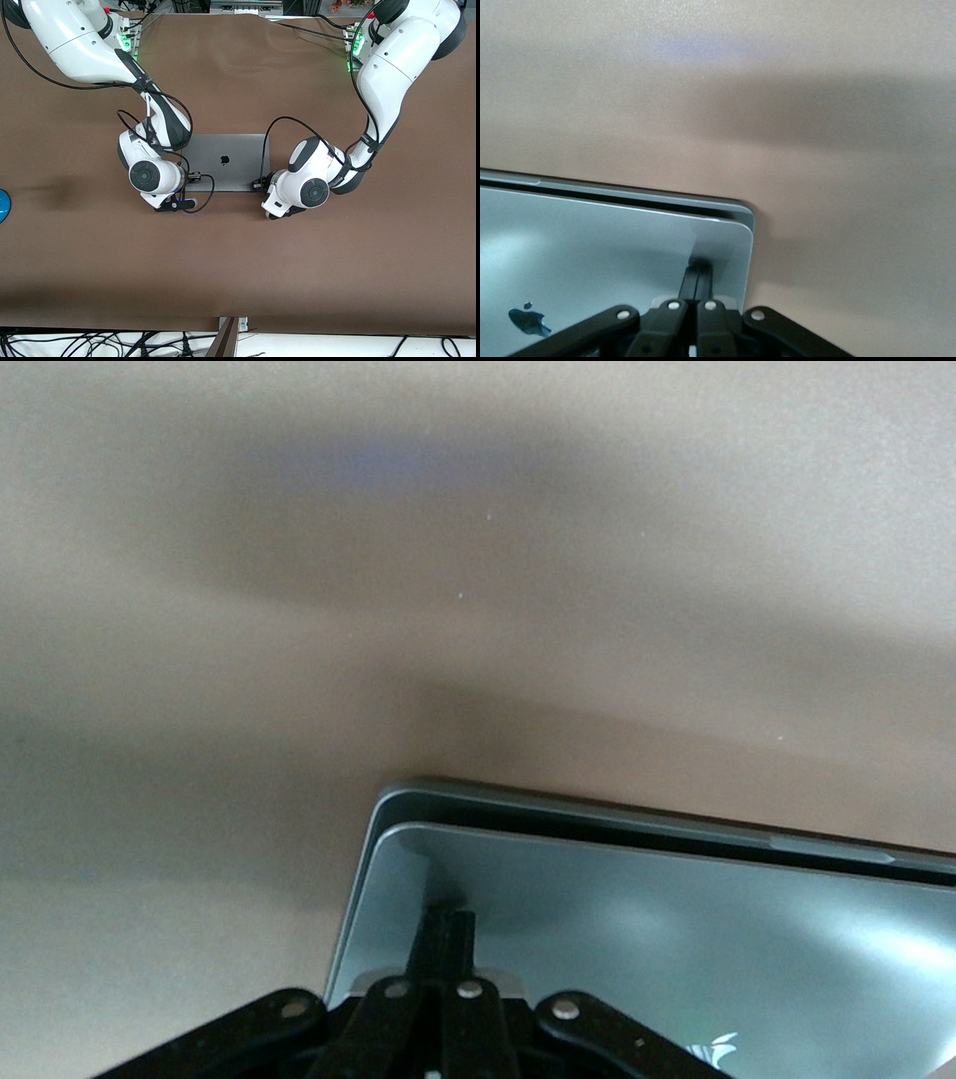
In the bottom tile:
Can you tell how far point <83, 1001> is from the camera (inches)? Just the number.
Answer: 7.2
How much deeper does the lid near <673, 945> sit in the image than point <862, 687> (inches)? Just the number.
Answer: 1.1
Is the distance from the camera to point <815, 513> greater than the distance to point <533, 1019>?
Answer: Yes
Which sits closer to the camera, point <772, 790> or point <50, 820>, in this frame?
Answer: point <50, 820>
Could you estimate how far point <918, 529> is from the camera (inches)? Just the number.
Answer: 5.7
